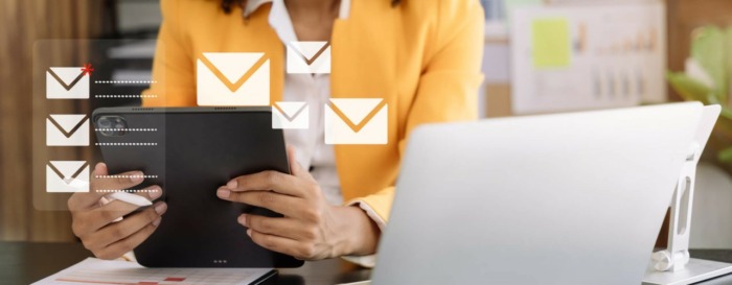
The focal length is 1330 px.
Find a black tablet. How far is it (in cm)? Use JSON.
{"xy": [195, 179], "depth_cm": 119.6}
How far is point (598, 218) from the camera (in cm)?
101.6
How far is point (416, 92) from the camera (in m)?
1.578
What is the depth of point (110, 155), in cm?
120.1
